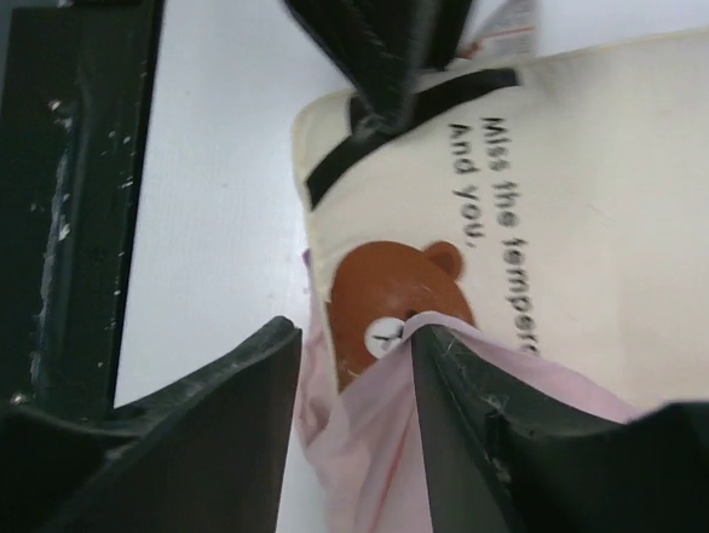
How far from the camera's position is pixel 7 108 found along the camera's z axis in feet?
1.312

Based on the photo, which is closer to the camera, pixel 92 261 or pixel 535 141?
pixel 535 141

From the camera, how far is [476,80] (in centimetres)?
23.8

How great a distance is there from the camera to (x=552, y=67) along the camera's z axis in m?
0.237

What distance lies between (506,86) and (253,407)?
0.208 metres

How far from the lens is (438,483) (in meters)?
0.113

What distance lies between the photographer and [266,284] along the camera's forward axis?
13.75 inches

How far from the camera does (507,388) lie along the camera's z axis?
0.294ft

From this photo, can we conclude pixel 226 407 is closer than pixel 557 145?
Yes

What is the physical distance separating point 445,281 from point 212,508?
0.610 feet

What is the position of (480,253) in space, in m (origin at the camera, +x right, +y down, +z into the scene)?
(0.063, -0.006, 0.237)

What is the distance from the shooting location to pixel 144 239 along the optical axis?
371 millimetres

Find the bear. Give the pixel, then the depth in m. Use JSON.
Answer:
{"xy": [396, 287], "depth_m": 0.243}

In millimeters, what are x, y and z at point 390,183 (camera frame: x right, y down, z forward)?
(18, -42, 244)

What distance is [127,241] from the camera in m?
0.374

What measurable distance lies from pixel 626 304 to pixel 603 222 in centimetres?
4.2

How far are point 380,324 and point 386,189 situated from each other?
0.227 ft

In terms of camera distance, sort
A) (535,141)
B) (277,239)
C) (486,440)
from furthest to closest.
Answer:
(277,239) > (535,141) > (486,440)
